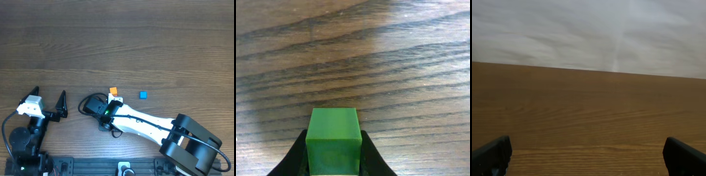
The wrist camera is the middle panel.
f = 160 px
The green cube at pixel [332, 136] lies at a distance from the spot at pixel [259, 111] of about five centimetres.
Relative to the camera, the green cube at pixel [332, 136] sits at a depth of seven centimetres.
Of the spot at pixel [403, 169] and the spot at pixel [325, 133], the camera is farther from the spot at pixel [403, 169].
The scene depth at the spot at pixel [287, 127] is ten centimetres.
The camera sees the spot at pixel [434, 76] at a depth of nine centimetres.
Looking at the spot at pixel [323, 160] and the spot at pixel [259, 111], what sits nearer the lens is the spot at pixel [323, 160].
A straight line from the spot at pixel [403, 169] to the spot at pixel [323, 160] would be eight centimetres long.
